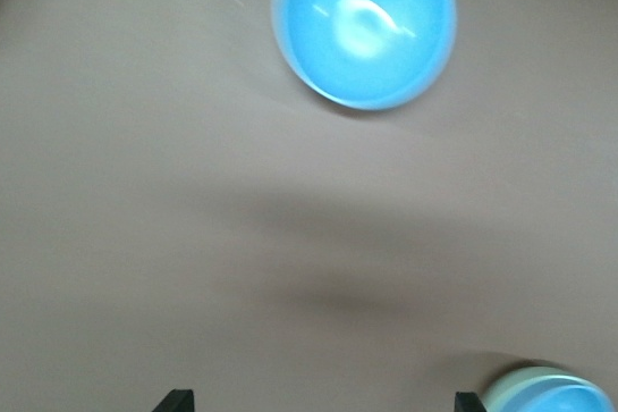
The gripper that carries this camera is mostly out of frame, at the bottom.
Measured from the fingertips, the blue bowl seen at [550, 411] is 387 mm away.
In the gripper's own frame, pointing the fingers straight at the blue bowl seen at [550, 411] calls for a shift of 217 mm right and 149 mm down.
